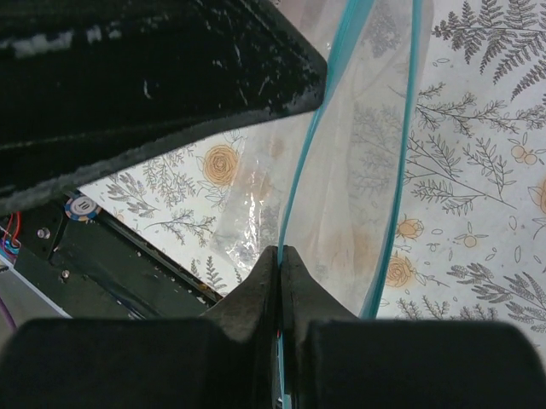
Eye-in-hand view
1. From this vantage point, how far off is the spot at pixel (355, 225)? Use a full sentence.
Along the camera's viewing axis, the spot at pixel (355, 225) is 0.321 m out.
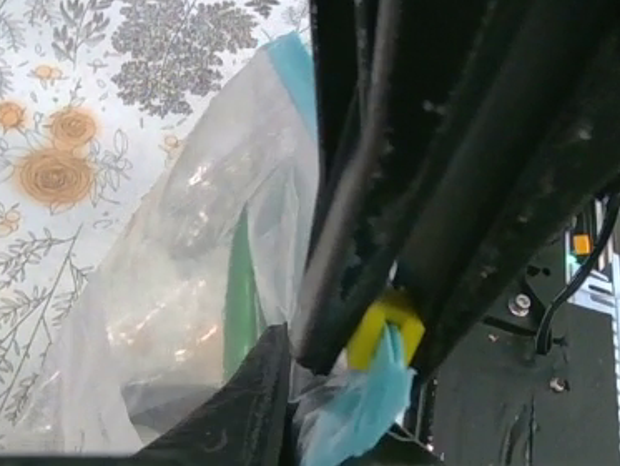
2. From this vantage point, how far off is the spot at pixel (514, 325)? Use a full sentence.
Along the camera's viewing axis, the spot at pixel (514, 325) is 0.444 m out.
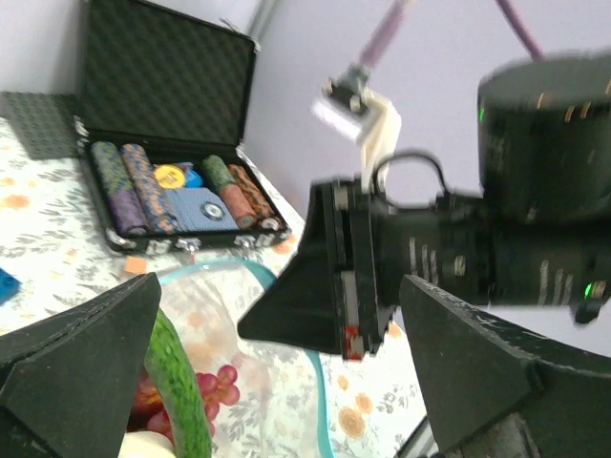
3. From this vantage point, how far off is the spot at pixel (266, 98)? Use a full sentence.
Along the camera's viewing axis, the spot at pixel (266, 98) is 0.856 m out.
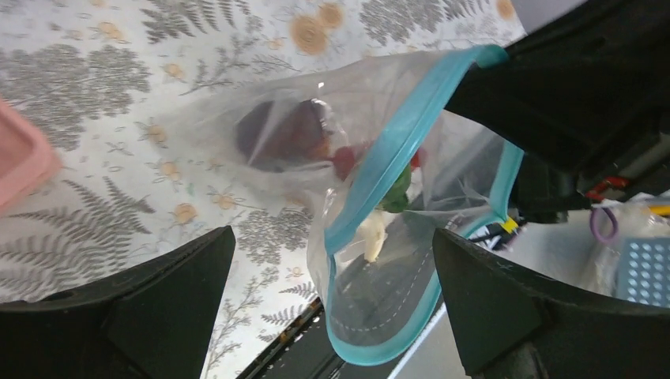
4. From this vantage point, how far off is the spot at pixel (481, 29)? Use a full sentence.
Along the camera's viewing axis, the spot at pixel (481, 29) is 0.519 m out.
